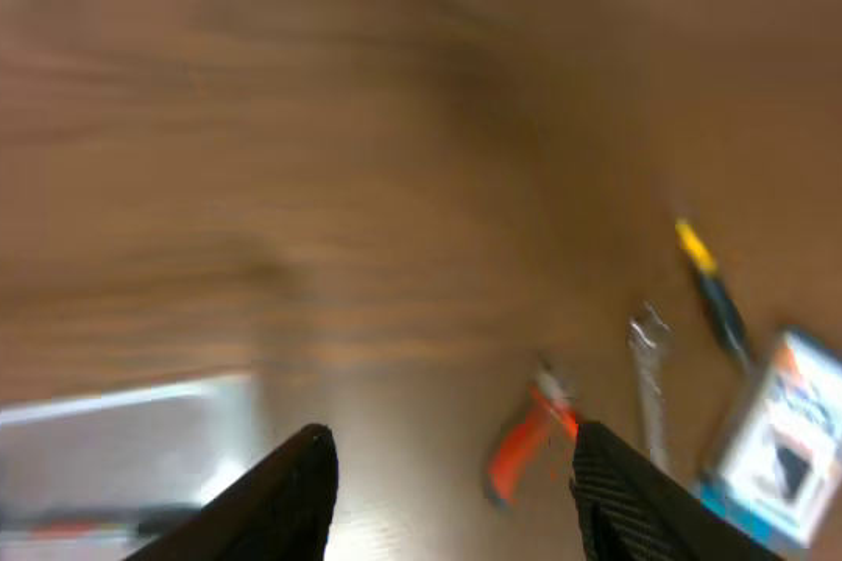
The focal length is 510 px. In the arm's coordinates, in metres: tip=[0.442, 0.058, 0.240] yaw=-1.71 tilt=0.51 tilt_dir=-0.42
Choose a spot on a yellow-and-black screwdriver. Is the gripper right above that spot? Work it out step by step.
Yellow-and-black screwdriver: at (719, 306)
Spot straight below the gripper: (390, 353)
Error right in the image ≈ 0.238 m
Error up in the image ≈ 0.032 m
Image right, in the arm's axes = (cos(yaw), sin(yaw)) = (cos(-1.71), sin(-1.71)) = (-0.139, -0.990)
Image up, in the arm's axes = (-sin(yaw), cos(yaw)) = (0.990, -0.139)
Move = error right * image right + error up * image up = 0.238 * (-0.139, -0.990) + 0.032 * (0.990, -0.139) = (-0.001, -0.240) m
New position = tip + move = (0.442, 0.058) + (-0.001, -0.240) = (0.441, -0.182) m
Distance to move = sqrt((-0.001)^2 + (-0.240)^2) = 0.240 m
Lined up (within 0.02 m)? 0.240 >= 0.02, so no
